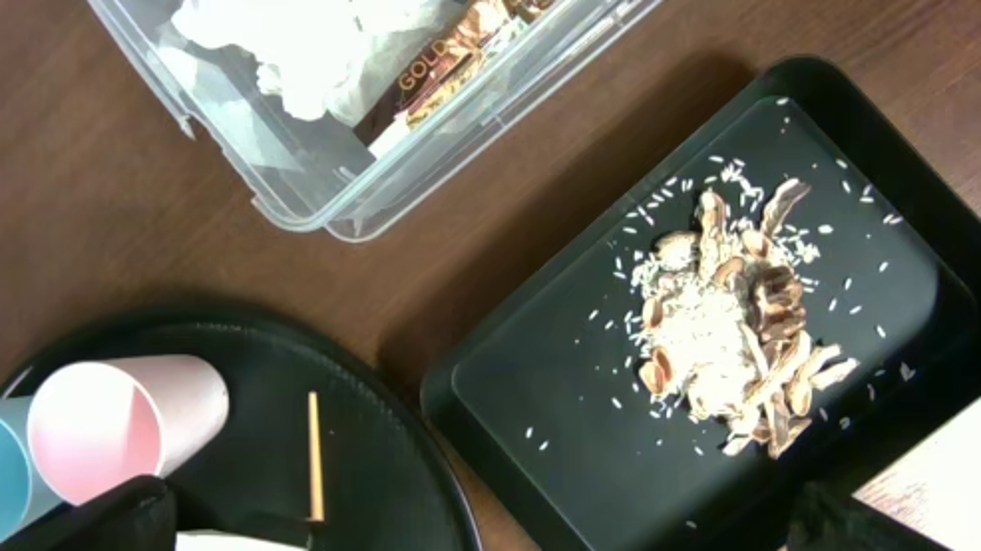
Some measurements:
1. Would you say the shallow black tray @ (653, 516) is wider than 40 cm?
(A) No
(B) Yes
(A)
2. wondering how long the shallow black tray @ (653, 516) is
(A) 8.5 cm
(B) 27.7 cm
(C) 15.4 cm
(B)
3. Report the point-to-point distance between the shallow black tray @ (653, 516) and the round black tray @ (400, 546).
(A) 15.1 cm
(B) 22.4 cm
(A)
